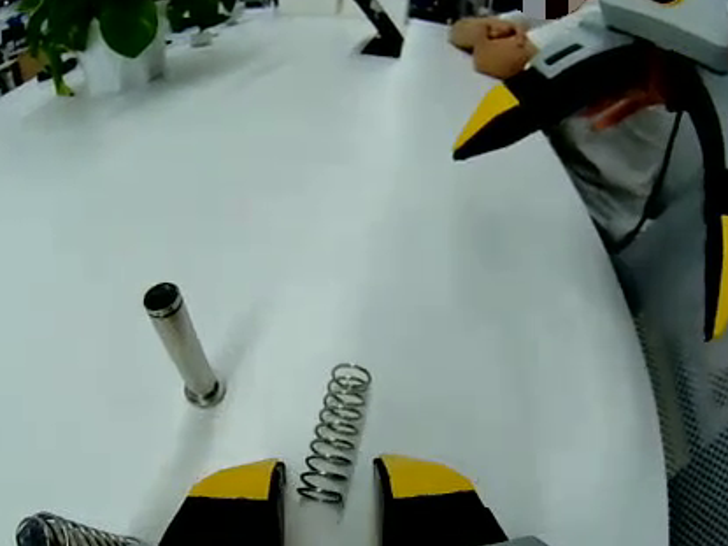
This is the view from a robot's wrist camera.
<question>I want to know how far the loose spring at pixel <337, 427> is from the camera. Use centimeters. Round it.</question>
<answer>14 cm</answer>
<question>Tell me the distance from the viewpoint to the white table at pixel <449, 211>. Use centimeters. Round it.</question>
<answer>24 cm</answer>
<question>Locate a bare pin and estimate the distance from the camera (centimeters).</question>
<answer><178, 343>, 11 cm</answer>
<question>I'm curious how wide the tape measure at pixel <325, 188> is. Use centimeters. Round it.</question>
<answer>This image doesn't seem to have a tape measure in it.</answer>
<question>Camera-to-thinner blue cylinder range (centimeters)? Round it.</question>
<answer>No thinner blue cylinder in view, so I can't say.</answer>
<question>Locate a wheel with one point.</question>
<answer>This photo doesn't show any wheel.</answer>
